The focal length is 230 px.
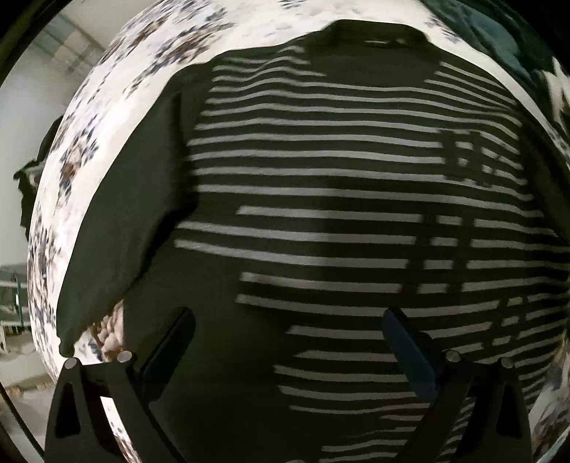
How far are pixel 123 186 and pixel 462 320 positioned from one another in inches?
14.17

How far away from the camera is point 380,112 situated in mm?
167

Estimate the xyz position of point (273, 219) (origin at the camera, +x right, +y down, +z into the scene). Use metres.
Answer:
(-0.009, -0.009, 0.170)

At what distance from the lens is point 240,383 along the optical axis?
5.82 inches

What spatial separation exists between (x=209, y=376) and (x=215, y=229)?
0.420 ft

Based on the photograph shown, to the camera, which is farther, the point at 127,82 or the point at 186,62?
the point at 127,82

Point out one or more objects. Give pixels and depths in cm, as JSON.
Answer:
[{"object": "striped sweater", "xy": [342, 221], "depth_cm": 15.8}]

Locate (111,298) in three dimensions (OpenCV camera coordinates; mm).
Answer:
(-199, 73, 188)

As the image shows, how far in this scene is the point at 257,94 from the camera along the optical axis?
197 mm

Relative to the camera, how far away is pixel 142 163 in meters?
0.206

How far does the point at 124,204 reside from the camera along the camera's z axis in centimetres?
20.2

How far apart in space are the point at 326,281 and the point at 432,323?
89 mm

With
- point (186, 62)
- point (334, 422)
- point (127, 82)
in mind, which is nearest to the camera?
point (334, 422)

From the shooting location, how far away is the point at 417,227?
144mm

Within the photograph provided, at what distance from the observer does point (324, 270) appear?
0.154m

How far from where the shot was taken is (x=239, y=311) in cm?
16.1

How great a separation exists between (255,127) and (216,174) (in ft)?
0.187

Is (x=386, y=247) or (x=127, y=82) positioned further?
(x=127, y=82)
